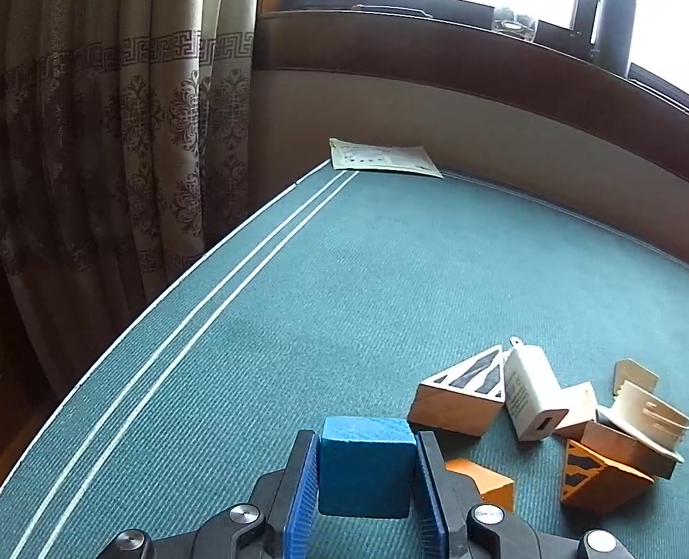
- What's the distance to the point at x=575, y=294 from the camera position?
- Approximately 11.7 in.
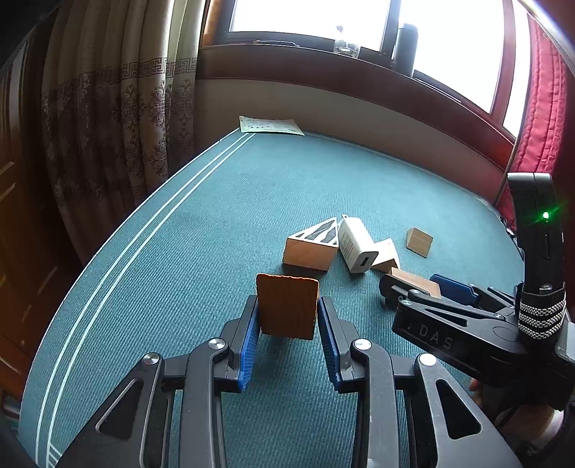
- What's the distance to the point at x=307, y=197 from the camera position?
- Approximately 10.7 in.
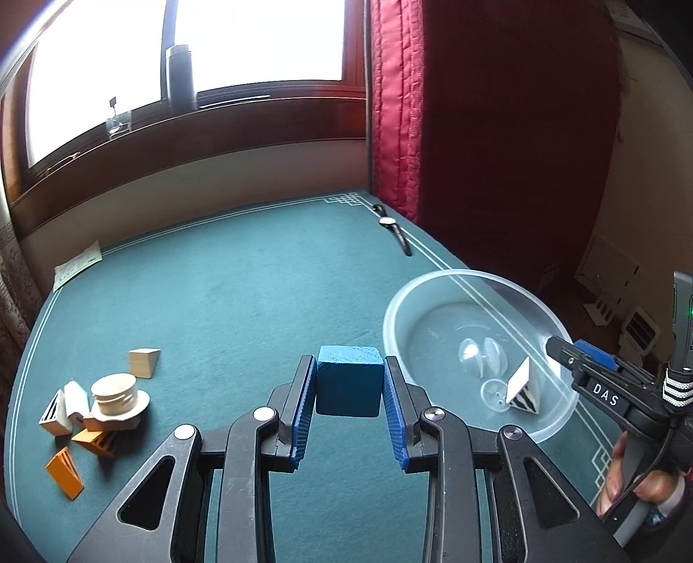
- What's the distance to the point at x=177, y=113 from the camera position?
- Approximately 15.8 in.
